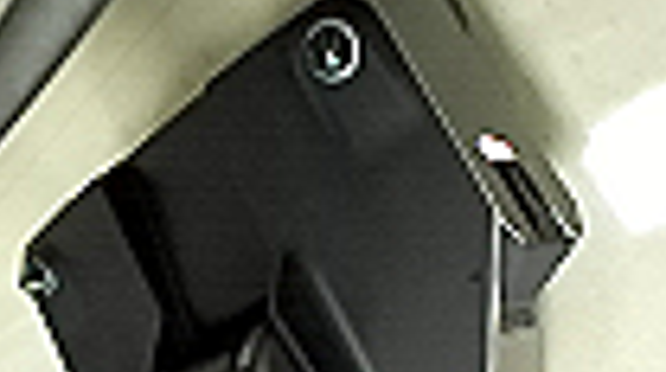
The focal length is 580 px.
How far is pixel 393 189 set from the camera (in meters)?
0.503

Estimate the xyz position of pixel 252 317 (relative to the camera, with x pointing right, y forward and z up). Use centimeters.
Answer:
(-8.5, 64.3, -14.2)

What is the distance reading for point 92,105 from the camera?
1.052m

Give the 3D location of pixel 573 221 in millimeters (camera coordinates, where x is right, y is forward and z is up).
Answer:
(228, 537, -34)

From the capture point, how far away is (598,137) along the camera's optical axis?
69.1 cm

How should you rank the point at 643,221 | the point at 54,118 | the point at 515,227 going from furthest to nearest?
the point at 54,118
the point at 643,221
the point at 515,227

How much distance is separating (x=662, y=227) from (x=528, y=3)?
32.3 centimetres

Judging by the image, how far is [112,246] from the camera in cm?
71.6

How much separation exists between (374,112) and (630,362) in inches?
20.97

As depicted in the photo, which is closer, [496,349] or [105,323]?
[496,349]

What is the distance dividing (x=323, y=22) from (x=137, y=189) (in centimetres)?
35.8

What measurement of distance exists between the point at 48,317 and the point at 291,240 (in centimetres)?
43.7

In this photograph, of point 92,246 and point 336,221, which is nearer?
point 336,221

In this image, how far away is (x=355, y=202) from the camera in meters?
0.525

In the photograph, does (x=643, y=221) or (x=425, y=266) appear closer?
(x=425, y=266)

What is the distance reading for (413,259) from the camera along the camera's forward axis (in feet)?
1.655

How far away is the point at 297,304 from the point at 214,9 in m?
0.516

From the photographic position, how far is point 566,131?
704 mm

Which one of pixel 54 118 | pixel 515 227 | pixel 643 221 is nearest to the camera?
pixel 515 227

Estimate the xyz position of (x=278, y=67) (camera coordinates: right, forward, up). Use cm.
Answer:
(-5.0, 54.0, 11.1)

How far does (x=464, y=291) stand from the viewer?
19.10 inches

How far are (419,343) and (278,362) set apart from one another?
0.416 feet

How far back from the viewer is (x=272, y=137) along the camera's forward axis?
0.561 m
